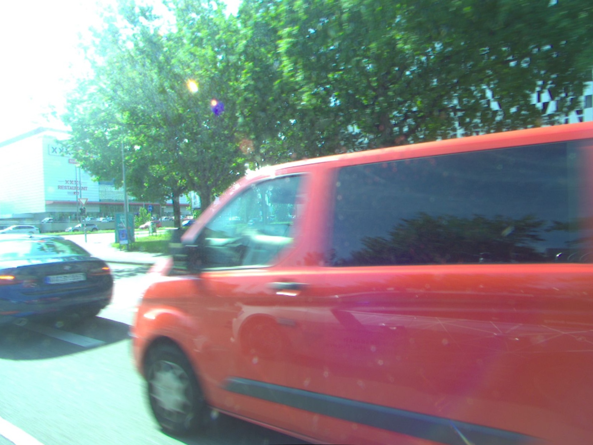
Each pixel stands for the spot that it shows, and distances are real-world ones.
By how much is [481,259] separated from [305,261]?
0.93 metres

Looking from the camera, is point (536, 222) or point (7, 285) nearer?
point (536, 222)

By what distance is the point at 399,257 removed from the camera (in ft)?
6.31

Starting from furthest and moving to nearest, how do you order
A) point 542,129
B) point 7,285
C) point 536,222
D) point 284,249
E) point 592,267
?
point 7,285 → point 284,249 → point 536,222 → point 542,129 → point 592,267

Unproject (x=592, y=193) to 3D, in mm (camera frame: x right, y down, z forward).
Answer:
(1187, -112, 1416)

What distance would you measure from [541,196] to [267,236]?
1708mm

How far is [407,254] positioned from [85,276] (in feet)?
17.1

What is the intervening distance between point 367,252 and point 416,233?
306 mm

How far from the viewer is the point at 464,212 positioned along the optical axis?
2011 mm

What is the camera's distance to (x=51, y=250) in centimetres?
696

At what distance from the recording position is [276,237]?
8.47 ft

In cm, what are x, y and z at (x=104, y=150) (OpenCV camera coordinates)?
(-1345, -483, 2612)

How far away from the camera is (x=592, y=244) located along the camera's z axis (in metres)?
1.40

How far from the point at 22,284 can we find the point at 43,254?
644 mm

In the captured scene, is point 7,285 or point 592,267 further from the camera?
point 7,285

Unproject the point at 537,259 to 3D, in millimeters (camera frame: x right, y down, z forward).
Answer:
(1001, 146, 1475)

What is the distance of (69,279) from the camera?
213 inches

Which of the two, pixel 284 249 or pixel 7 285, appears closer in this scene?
pixel 284 249

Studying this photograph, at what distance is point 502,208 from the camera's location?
6.71 feet

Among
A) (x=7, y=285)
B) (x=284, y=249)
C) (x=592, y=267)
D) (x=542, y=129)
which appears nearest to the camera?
(x=592, y=267)

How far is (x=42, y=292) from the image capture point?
16.8ft

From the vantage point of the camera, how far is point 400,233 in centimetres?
186

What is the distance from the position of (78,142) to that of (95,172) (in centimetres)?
1162
